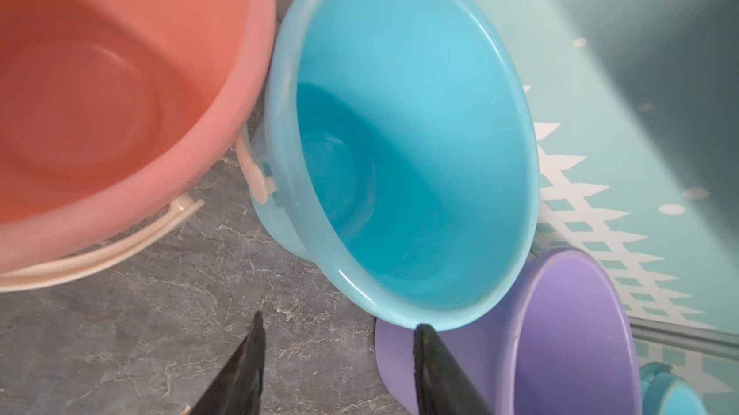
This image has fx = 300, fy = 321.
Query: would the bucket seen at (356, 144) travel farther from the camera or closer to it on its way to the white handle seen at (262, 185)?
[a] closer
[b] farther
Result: [a]
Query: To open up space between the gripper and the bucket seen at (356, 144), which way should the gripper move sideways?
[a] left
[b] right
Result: [a]
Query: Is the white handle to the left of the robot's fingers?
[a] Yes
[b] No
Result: [a]
